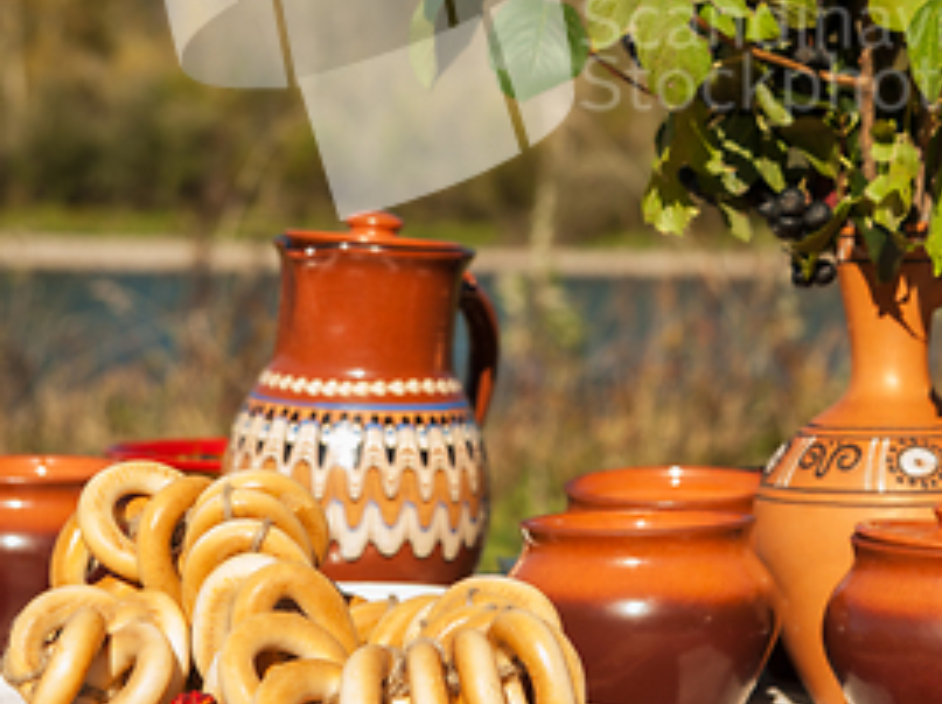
The real width of the orange pot near (656, 607) is roughly 124 mm.
The distance between the lens and the glazed pottery near (891, 446) is 1252 mm.
Judging by eye, the orange pot near (656, 607) is 1139 mm from the camera.
